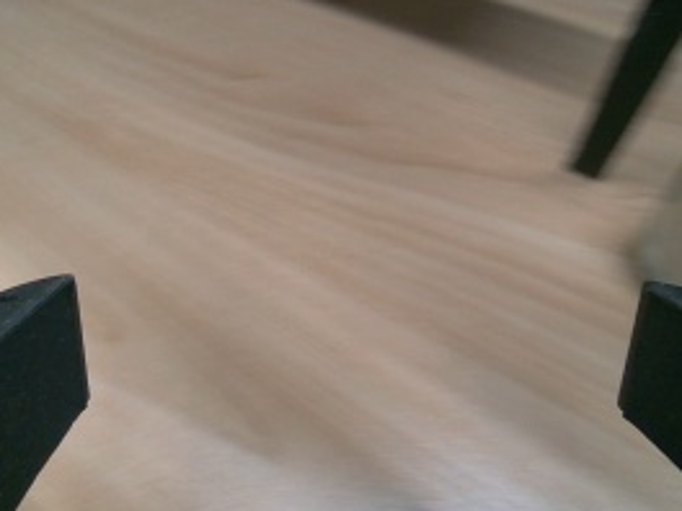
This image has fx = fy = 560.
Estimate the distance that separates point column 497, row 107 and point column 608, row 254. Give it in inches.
~2.2 in
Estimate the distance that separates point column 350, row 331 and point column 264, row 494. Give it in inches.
~1.3 in
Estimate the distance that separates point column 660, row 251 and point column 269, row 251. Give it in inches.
~2.9 in
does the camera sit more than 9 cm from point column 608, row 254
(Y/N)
Y
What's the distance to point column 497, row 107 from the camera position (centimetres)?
Roughly 16.1 cm from the viewpoint.
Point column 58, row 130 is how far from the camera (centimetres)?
Roughly 12.6 cm.
